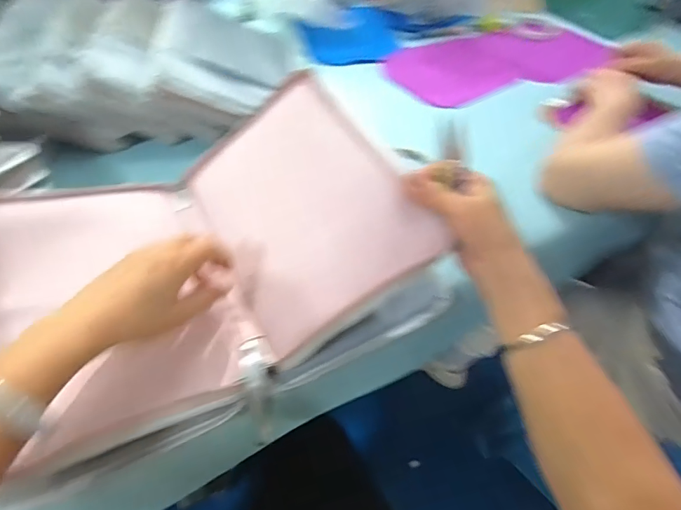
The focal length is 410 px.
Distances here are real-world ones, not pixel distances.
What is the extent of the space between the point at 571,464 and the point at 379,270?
21.0 cm

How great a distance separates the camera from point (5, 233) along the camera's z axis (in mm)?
374

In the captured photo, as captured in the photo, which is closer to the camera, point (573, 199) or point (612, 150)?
point (612, 150)

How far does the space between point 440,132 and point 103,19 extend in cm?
57.3

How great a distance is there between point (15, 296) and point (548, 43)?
3.208ft

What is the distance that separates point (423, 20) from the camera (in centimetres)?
89.7

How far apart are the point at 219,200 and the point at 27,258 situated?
20.6 centimetres

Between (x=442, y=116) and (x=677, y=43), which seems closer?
(x=442, y=116)

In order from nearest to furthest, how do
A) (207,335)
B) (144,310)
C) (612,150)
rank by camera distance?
1. (144,310)
2. (207,335)
3. (612,150)

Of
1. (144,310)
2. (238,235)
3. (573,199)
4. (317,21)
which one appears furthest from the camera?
(317,21)

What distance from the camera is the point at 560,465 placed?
1.130ft

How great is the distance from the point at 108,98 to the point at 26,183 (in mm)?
162

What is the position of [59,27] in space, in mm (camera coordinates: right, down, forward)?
(-405, -327, 558)

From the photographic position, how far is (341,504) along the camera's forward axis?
22.81 inches

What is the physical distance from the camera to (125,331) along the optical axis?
0.285 meters

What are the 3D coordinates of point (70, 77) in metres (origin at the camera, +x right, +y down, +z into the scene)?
(-0.358, -0.236, 0.516)

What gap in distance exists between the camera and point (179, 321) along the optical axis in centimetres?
32.1

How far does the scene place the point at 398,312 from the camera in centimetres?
44.3

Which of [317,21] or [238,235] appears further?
[317,21]

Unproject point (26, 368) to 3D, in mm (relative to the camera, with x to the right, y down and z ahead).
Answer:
(-193, 70, 237)

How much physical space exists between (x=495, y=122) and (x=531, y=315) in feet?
1.529

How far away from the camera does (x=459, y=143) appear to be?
0.748 meters

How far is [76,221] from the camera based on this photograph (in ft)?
1.398
